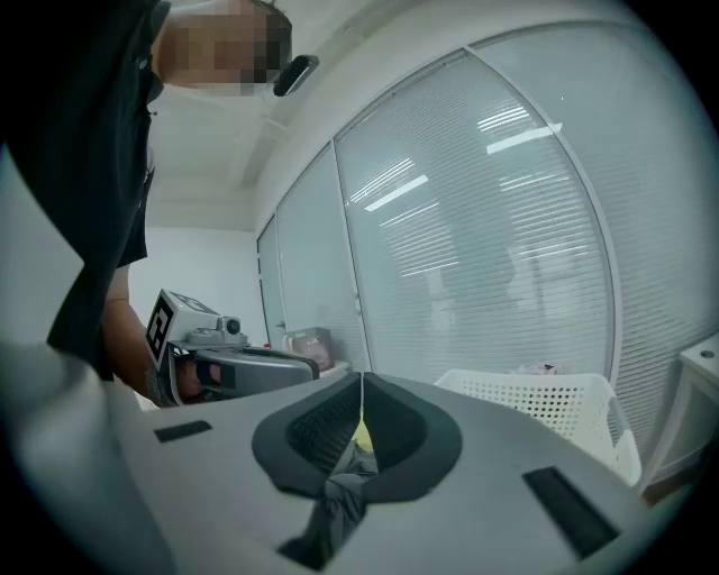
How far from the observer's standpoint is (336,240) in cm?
105.8

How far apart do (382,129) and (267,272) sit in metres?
2.006

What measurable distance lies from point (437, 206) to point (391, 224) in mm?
234

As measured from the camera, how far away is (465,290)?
596mm

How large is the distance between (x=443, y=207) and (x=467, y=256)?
0.228m

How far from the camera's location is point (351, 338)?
3.350 ft

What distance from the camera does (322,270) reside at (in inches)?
46.08

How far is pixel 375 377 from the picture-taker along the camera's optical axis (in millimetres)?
101

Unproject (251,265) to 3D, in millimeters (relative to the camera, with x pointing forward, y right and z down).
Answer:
(2325, -1682, -342)

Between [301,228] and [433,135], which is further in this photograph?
[301,228]

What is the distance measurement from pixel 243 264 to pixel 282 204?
4.054ft

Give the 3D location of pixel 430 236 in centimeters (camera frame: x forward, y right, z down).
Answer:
(67.2, 29.4, -21.8)

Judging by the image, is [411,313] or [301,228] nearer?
[411,313]

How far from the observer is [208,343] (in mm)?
128

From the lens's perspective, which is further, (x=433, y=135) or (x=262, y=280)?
(x=262, y=280)

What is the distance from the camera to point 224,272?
2.053m

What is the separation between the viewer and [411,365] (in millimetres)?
770
